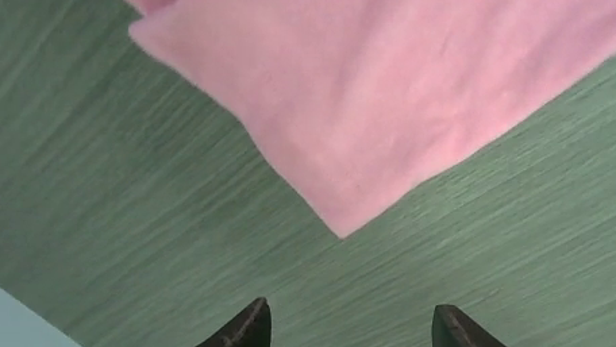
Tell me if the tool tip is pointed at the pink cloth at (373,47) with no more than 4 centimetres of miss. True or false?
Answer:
true
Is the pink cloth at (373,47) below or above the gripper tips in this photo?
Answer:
above
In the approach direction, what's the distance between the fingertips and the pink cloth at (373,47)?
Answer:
10.7 centimetres
